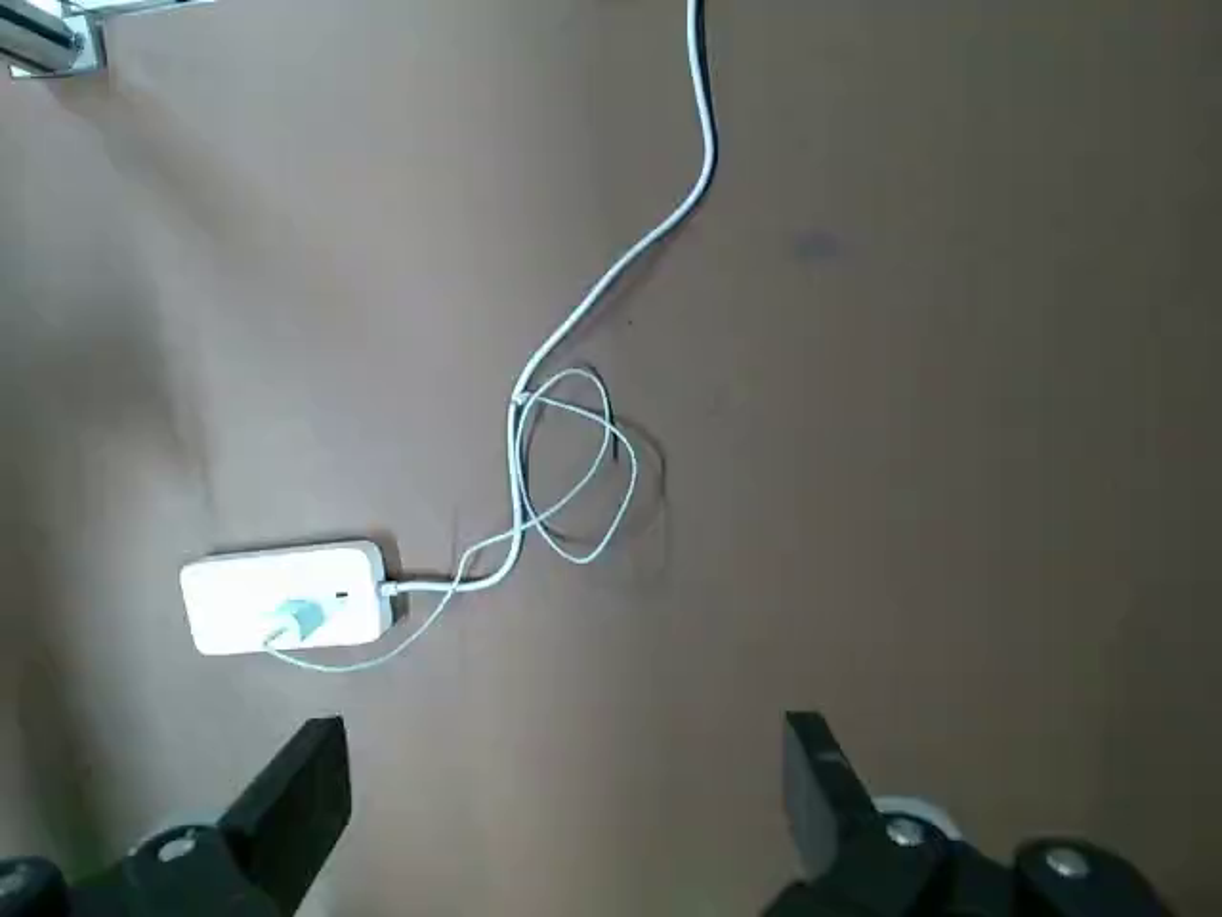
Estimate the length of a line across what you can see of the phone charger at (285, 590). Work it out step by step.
Physical span ≈ 9.1 cm
Endpoints: (281, 548), (291, 649)
Span in the image = √((291 - 281)² + (649 - 548)²) = 101 px
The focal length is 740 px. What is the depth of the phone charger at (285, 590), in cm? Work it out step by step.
Depth = focal length × physical span / span in the image = 740 × 9.1 / 101 = 66.7 cm
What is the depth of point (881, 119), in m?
0.570
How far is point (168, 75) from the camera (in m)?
0.621
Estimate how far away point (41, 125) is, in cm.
64.0
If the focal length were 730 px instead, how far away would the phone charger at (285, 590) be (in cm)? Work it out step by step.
Depth = focal length × physical span / span in the image = 730 × 9.1 / 101 = 65.8 cm
